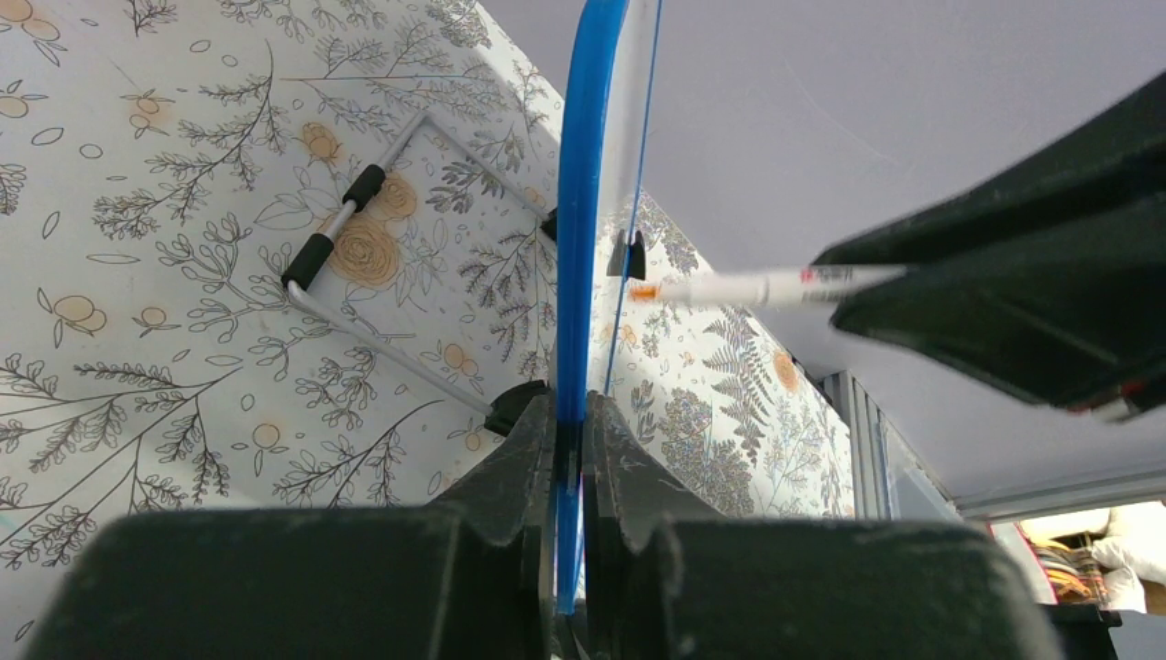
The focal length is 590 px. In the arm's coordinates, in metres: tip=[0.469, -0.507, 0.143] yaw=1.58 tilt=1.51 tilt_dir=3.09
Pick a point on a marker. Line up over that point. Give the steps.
Marker: at (787, 288)
Where the gripper would land: (356, 520)
Error right in the picture ≈ 0.030 m
Error up in the picture ≈ 0.028 m
Picture right, in the arm's axes = (cos(yaw), sin(yaw)) = (cos(1.58), sin(1.58)) = (-0.009, 1.000)
Picture up, in the arm's axes = (-sin(yaw), cos(yaw)) = (-1.000, -0.009)
Move = error right × picture right + error up × picture up = 0.030 × (-0.009, 1.000) + 0.028 × (-1.000, -0.009) = (-0.028, 0.030) m
New position = tip + move = (0.469, -0.507) + (-0.028, 0.030) = (0.441, -0.477) m
Length of the move = √((-0.028)² + 0.030²) = 0.041 m
Lined up before the move (within 0.02 m)? 0.041 ≥ 0.02, so no
